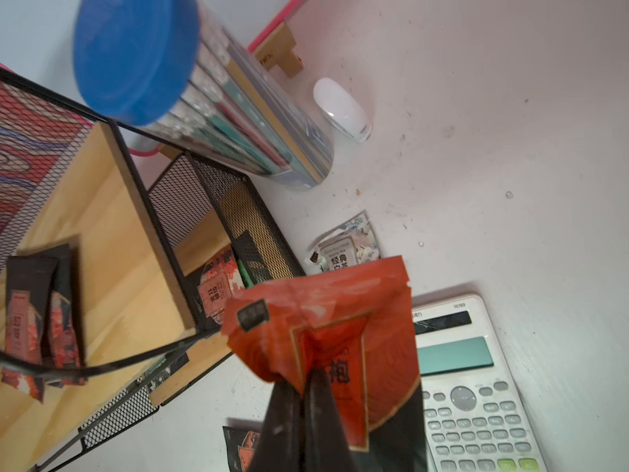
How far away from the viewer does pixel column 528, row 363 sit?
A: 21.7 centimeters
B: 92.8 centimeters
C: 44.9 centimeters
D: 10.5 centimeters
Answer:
A
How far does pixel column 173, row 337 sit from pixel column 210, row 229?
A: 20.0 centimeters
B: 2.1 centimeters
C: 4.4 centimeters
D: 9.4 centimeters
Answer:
A
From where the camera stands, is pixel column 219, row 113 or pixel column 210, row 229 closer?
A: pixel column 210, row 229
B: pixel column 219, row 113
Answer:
B
